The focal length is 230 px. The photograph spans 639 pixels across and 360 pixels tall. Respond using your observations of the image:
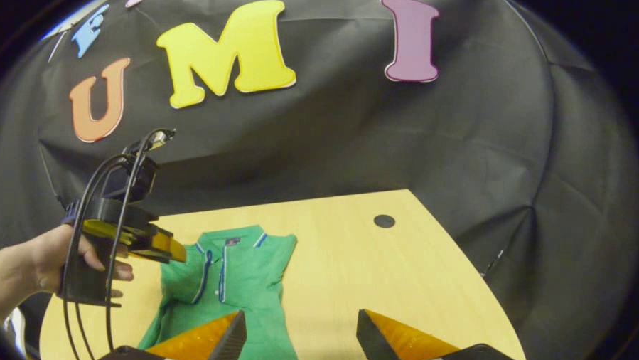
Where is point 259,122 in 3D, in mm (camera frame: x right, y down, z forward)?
(-150, -173, 553)

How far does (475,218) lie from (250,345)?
724 millimetres

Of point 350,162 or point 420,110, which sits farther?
point 350,162

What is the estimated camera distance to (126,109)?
18.19 inches

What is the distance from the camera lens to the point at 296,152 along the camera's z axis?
2.007ft

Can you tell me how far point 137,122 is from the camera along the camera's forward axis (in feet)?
1.613

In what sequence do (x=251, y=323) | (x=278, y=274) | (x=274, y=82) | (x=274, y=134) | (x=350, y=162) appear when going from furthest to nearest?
1. (x=350, y=162)
2. (x=274, y=134)
3. (x=274, y=82)
4. (x=278, y=274)
5. (x=251, y=323)

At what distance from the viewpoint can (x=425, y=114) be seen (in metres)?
0.545

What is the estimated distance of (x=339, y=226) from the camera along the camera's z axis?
21.22 inches

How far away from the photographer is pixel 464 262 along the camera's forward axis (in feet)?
1.326

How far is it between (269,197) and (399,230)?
1.304 ft

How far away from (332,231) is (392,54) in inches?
20.20

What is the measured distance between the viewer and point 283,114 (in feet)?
1.797

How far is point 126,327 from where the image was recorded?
223 millimetres

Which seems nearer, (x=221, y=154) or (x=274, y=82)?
(x=274, y=82)

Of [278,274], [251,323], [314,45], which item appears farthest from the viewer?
[314,45]

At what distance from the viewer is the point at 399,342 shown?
83 millimetres

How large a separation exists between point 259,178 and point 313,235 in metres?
0.259

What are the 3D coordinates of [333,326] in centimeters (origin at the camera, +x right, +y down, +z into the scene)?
(2.9, 26.3, 29.3)

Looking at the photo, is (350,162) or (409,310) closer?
(409,310)

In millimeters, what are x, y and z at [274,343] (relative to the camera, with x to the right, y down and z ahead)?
(-63, 277, 253)

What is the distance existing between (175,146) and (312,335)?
2.072 ft

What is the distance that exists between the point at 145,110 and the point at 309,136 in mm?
487
